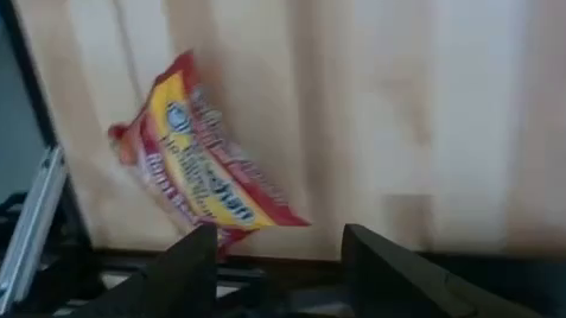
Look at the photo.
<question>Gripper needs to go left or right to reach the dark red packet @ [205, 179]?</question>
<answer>left</answer>
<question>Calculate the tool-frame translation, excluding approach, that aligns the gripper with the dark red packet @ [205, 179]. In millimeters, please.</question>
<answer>left 38 mm, then down 36 mm</answer>
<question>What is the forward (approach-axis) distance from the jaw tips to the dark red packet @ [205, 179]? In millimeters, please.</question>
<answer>around 143 mm</answer>
